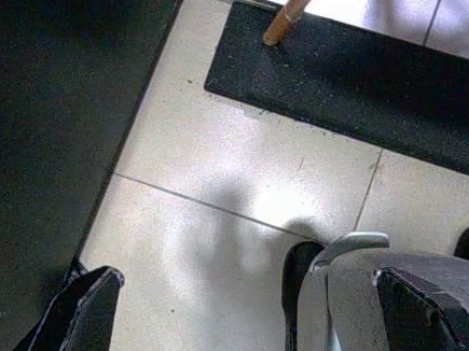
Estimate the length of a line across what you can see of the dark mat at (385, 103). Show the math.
True size ≈ 13.6 cm
Edge pixels: (372, 143), (405, 42)
Size in the image = √((405 − 372)² + (143 − 42)²) = 106 px
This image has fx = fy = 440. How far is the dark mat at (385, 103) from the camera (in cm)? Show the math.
Distance = focal length × true size ÷ size in the image = 440 × 13.6 ÷ 106 = 56.5 cm
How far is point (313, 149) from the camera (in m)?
0.604
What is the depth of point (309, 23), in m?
0.582
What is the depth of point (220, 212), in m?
0.615
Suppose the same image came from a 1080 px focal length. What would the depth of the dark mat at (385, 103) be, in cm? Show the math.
Distance = focal length × true size ÷ size in the image = 1080 × 13.6 ÷ 106 = 138.6 cm
